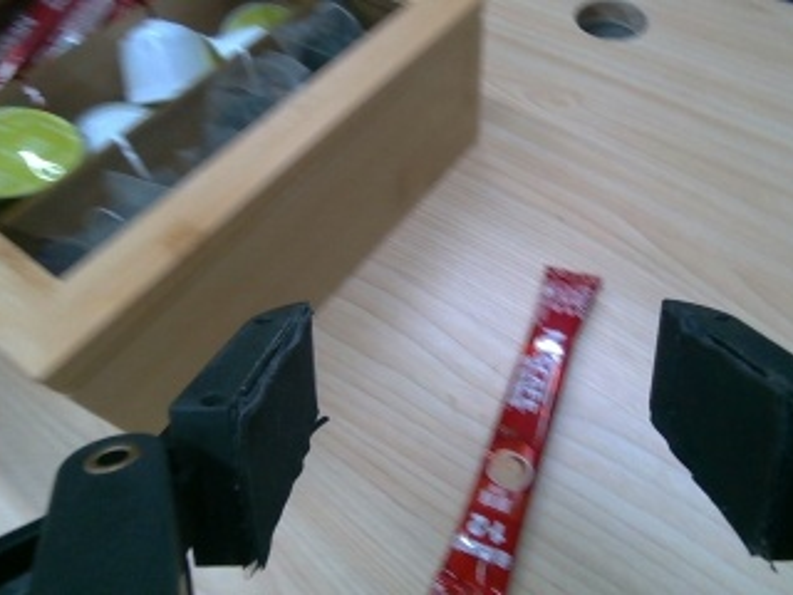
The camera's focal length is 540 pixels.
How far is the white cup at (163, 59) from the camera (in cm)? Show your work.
Physical size ≈ 4.2 cm
Edges: (123, 67), (210, 50)
Apparent size = √((210 - 123)² + (67 - 50)²) = 89 px
Depth = focal length · physical size / apparent size = 540 · 4.2 / 89 = 25.5 cm
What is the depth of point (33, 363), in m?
0.150
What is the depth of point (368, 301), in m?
0.259
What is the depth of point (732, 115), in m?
0.320
